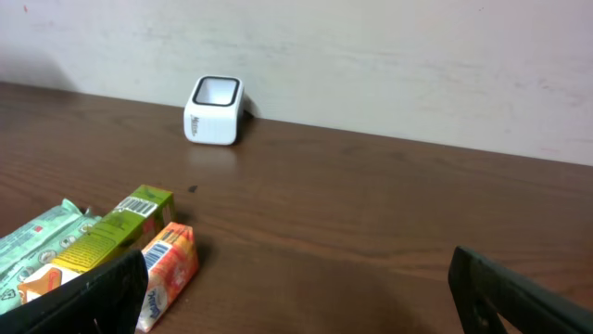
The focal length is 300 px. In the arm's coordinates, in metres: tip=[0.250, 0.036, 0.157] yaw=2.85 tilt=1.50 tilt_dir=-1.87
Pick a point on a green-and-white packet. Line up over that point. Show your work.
Green-and-white packet: at (42, 237)
Going straight down, the gripper lands: below the picture
Offset right in the picture ≈ -0.220 m
Offset up in the picture ≈ 0.133 m
Picture right, in the arm's axes = (cos(yaw), sin(yaw)) = (cos(2.85), sin(2.85)) = (-0.958, 0.287)
Picture up, in the arm's axes = (-sin(yaw), cos(yaw)) = (-0.287, -0.958)
Move = offset right * picture right + offset up * picture up = -0.220 * (-0.958, 0.287) + 0.133 * (-0.287, -0.958) = (0.173, -0.191) m
Target = tip + move = (0.250, 0.036) + (0.173, -0.191) = (0.423, -0.155) m
Distance to move = sqrt(0.173^2 + (-0.191)^2) = 0.258 m
Lined up to begin with (within 0.02 m)? 0.258 >= 0.02, so no
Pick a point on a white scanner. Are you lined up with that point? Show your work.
White scanner: at (213, 112)
Going straight down, the gripper lands: below the picture
Offset right in the picture ≈ -0.127 m
Offset up in the picture ≈ 0.397 m
Picture right, in the arm's axes = (cos(yaw), sin(yaw)) = (cos(2.85), sin(2.85)) = (-0.958, 0.287)
Picture up, in the arm's axes = (-sin(yaw), cos(yaw)) = (-0.287, -0.958)
Move = offset right * picture right + offset up * picture up = -0.127 * (-0.958, 0.287) + 0.397 * (-0.287, -0.958) = (0.008, -0.417) m
Target = tip + move = (0.250, 0.036) + (0.008, -0.417) = (0.258, -0.381) m
Distance to move = sqrt(0.008^2 + (-0.417)^2) = 0.417 m
Lined up (within 0.02 m)? 0.417 >= 0.02, so no
